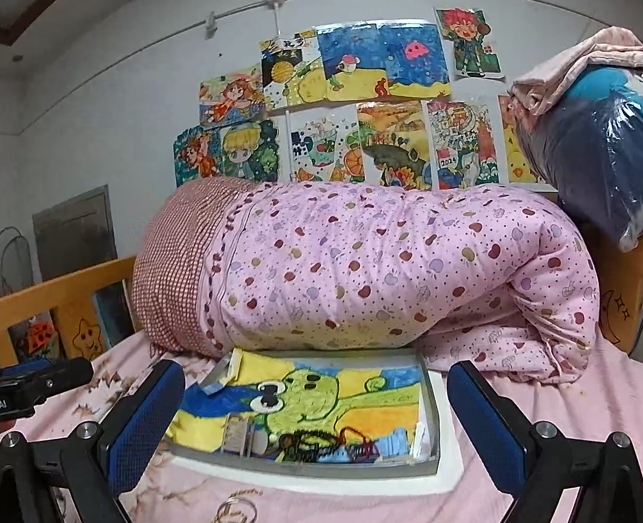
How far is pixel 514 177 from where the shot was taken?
105.7 centimetres

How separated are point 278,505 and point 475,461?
218 mm

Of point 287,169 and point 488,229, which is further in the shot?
point 287,169

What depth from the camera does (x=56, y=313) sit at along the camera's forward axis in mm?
480

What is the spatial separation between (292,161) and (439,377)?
97.1cm

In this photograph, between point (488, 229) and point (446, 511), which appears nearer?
point (446, 511)

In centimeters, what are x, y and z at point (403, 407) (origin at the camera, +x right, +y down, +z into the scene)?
(11.7, 20.5, 40.0)

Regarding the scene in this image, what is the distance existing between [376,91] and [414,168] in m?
0.34

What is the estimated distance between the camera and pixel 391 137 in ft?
3.63

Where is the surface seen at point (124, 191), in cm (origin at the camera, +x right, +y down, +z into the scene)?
(-97.9, -35.9, 132.7)

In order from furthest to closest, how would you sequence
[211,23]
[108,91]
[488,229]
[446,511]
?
[108,91] → [211,23] → [488,229] → [446,511]

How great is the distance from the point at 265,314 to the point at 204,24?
1442mm

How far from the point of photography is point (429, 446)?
0.32 meters

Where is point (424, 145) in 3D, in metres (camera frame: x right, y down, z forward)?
(0.392, -0.441, 1.093)

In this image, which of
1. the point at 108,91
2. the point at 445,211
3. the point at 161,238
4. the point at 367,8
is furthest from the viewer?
the point at 108,91

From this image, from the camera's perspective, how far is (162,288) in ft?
1.89

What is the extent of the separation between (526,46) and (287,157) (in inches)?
47.05

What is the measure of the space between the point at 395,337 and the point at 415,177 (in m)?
0.82

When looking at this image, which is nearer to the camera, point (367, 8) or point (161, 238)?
point (161, 238)

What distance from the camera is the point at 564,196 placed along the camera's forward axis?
42.9 cm

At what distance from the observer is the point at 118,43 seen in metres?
1.18

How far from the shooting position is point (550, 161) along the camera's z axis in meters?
0.46

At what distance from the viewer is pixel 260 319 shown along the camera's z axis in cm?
50.1
